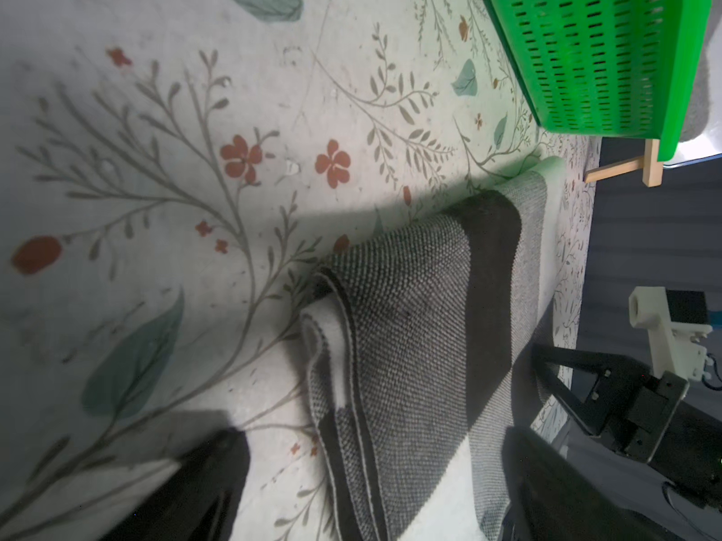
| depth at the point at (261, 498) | 4.3 inches |
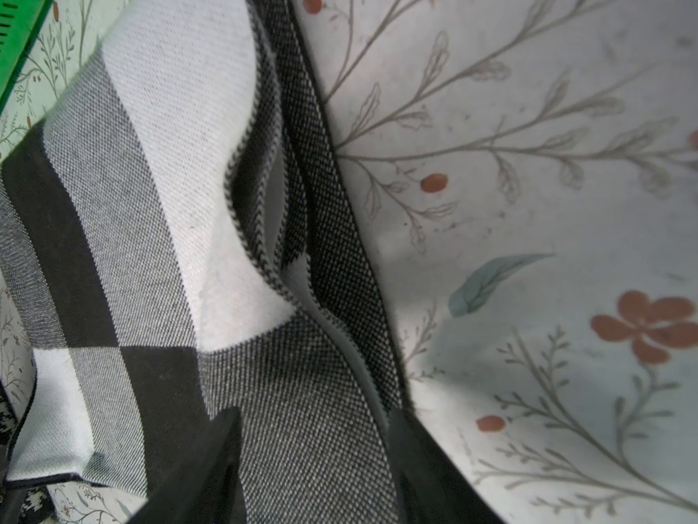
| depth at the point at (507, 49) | 3.5 inches |
